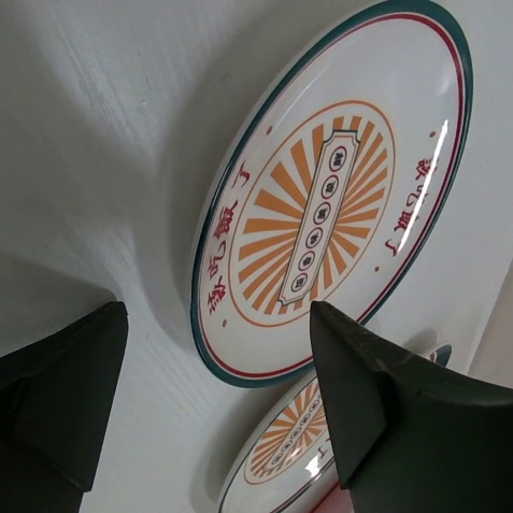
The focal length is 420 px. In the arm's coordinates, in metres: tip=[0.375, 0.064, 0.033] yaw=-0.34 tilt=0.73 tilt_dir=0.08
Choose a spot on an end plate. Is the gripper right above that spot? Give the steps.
End plate: pixel (336, 194)
Where the gripper would land: (201, 298)
Error right in the picture ≈ 0.080 m
Error up in the picture ≈ 0.014 m
Picture right, in the arm's axes = (cos(yaw), sin(yaw)) = (cos(-0.34), sin(-0.34)) = (0.943, -0.333)
Picture up, in the arm's axes = (-sin(yaw), cos(yaw)) = (0.333, 0.943)
Move = error right × picture right + error up × picture up = 0.080 × (0.943, -0.333) + 0.014 × (0.333, 0.943) = (0.080, -0.013) m
New position = tip + move = (0.375, 0.064) + (0.080, -0.013) = (0.455, 0.051) m
Distance to move = √(0.080² + (-0.013)²) = 0.081 m
Lined up (within 0.02 m)? 0.081 ≥ 0.02, so no
